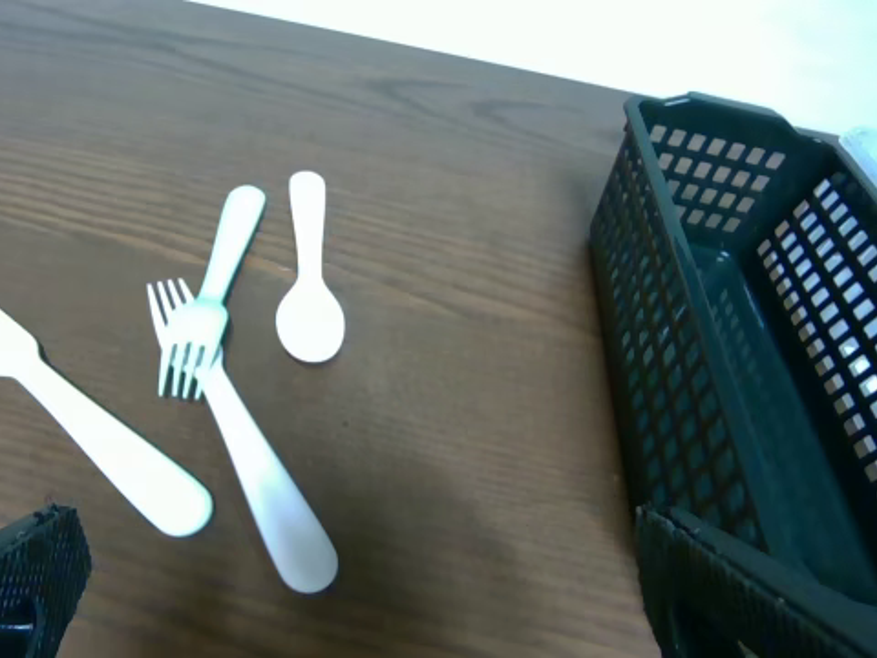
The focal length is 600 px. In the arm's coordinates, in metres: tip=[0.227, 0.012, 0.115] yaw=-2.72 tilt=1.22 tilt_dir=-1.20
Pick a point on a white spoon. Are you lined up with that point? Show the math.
White spoon: pixel (311, 322)
Where the gripper would land if lowered vertically: below the picture
Error right in the picture ≈ -0.003 m
Error up in the picture ≈ 0.162 m
Picture right, in the arm's axes = (cos(yaw), sin(yaw)) = (cos(-2.72), sin(-2.72)) = (-0.912, -0.409)
Picture up, in the arm's axes = (-sin(yaw), cos(yaw)) = (0.409, -0.912)
Move = error right × picture right + error up × picture up = -0.003 × (-0.912, -0.409) + 0.162 × (0.409, -0.912) = (0.069, -0.147) m
New position = tip + move = (0.227, 0.012) + (0.069, -0.147) = (0.296, -0.135) m
Length of the move = √(0.069² + (-0.147)²) = 0.162 m
Lined up (within 0.02 m)? 0.162 ≥ 0.02, so no
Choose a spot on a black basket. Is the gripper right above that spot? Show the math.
Black basket: pixel (766, 280)
Where the gripper would land if lowered vertically: below the picture
Error right in the picture ≈ 0.269 m
Error up in the picture ≈ 0.228 m
Picture right, in the arm's axes = (cos(yaw), sin(yaw)) = (cos(-2.72), sin(-2.72)) = (-0.912, -0.409)
Picture up, in the arm's axes = (-sin(yaw), cos(yaw)) = (0.409, -0.912)
Move = error right × picture right + error up × picture up = 0.269 × (-0.912, -0.409) + 0.228 × (0.409, -0.912) = (-0.152, -0.318) m
New position = tip + move = (0.227, 0.012) + (-0.152, -0.318) = (0.075, -0.306) m
Length of the move = √((-0.152)² + (-0.318)²) = 0.352 m
Lined up (within 0.02 m)? 0.352 ≥ 0.02, so no
